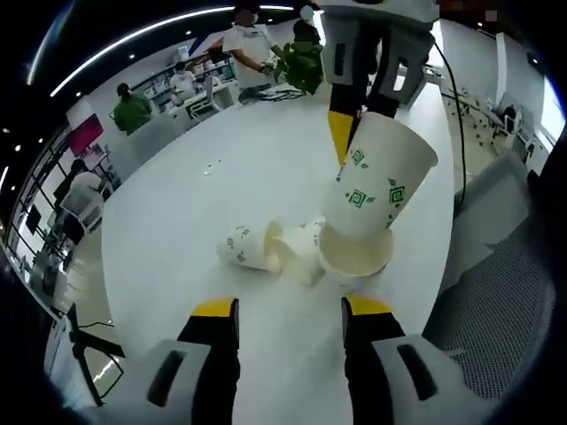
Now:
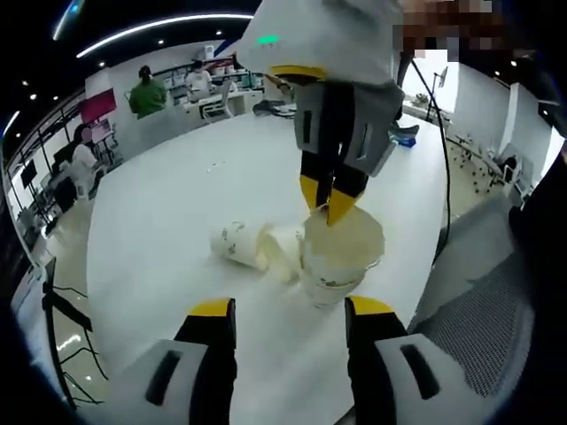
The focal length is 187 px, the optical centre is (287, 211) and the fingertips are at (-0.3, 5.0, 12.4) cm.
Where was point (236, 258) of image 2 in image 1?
[246, 264]
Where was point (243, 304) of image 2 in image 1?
[260, 308]
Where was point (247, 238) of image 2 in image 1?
[254, 242]
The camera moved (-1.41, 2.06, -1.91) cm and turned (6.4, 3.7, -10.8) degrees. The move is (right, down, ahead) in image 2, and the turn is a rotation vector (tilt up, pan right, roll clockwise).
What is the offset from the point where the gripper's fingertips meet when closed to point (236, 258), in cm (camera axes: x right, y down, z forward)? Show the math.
Same point in image 1: (246, 264)
Lens distortion: small
Without the rotation = (246, 264) rotated by (-6.4, -3.7, 10.8) degrees = (220, 278)
Shift in y = 278 - 258 = 20 px
Pixels from centre = 278 - 211 = 67 px
Depth = (focal length * move down - pixels from centre * move ahead) / shift = (187 * 2.06 - 67 * (-1.91)) / 20 = (385.22 - (-127.97)) / 20 = 513.19 / 20 = 25.7 cm
Right of the camera: about -7.4 cm
Down from the camera: about 6.6 cm
From the fingertips = (right, down, depth) - fingertips = (-7.4, 6.6, 25.7) - (-0.3, 5.0, 12.4) = (-7.1, 1.6, 13.3) cm
Between the fingers? no
